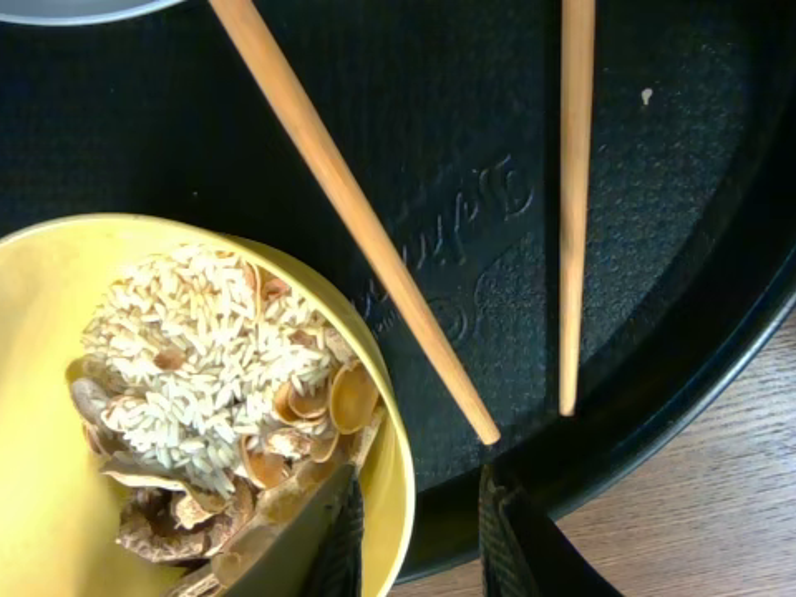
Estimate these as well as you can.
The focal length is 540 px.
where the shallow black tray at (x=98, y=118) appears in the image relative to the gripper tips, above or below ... above
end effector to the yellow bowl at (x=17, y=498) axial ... 4.3 centimeters
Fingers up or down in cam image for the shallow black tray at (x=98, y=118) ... up
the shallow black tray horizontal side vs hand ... left
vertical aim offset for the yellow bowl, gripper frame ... 4.8 centimeters down
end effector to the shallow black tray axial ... 8.8 centimeters
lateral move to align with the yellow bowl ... 11.8 centimeters left
